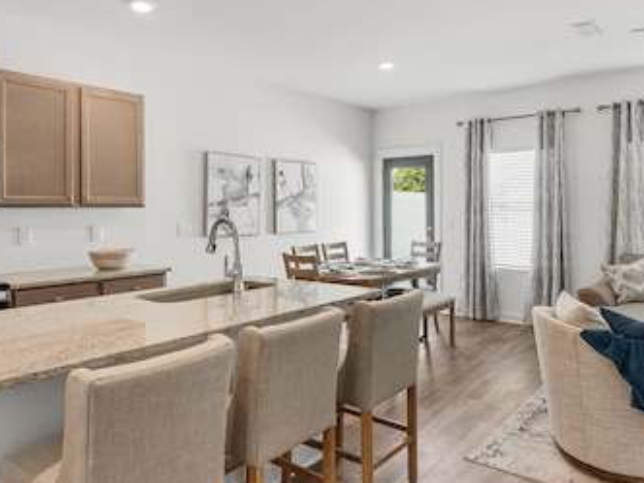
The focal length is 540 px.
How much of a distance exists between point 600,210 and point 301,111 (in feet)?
11.5

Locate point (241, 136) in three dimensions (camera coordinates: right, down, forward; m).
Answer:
(-0.81, -1.10, 5.62)

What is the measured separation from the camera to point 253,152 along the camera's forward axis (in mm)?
5748

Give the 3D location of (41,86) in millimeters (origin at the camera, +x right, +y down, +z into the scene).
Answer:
(-1897, -1074, 3805)

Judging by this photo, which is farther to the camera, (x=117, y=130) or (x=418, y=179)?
(x=418, y=179)

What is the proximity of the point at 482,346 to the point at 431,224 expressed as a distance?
2.19 meters

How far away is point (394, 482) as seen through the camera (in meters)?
2.81

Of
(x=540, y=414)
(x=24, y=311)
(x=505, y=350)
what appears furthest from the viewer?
(x=505, y=350)

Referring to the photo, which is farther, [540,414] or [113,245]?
[113,245]

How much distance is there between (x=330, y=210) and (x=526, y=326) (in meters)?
2.69

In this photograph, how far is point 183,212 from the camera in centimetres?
513

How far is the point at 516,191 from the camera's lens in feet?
20.4

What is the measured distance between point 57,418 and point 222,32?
3183 mm

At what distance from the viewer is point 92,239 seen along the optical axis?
448cm

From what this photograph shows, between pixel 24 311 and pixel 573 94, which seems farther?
pixel 573 94

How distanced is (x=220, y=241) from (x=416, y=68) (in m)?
2.56

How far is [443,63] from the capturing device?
501cm

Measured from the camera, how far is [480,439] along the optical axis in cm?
328

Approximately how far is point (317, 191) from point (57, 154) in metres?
3.21

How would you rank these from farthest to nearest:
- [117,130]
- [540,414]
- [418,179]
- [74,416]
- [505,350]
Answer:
[418,179] → [505,350] → [117,130] → [540,414] → [74,416]

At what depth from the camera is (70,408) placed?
4.71ft

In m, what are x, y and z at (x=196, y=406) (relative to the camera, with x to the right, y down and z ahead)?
(-0.35, 0.46, 1.61)

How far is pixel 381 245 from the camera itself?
7.43 meters
